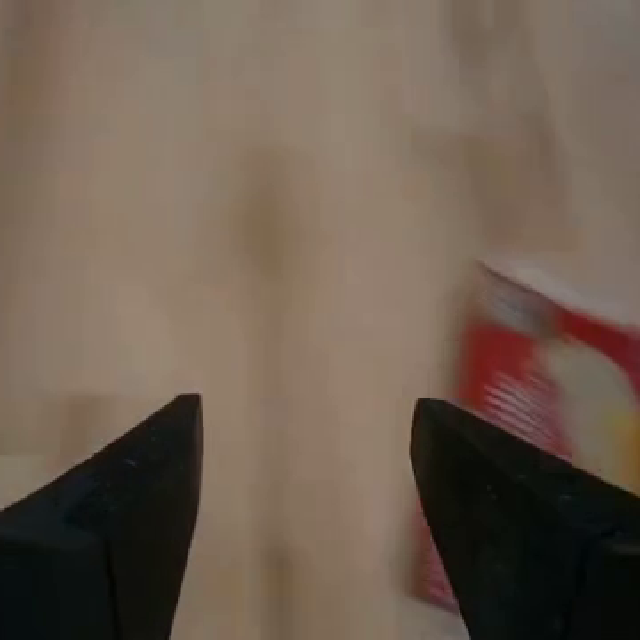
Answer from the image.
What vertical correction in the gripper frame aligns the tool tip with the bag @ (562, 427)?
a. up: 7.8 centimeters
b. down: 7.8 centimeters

b

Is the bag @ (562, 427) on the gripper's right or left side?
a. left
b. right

b

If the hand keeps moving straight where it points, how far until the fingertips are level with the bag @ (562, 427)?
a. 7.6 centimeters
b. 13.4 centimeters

b

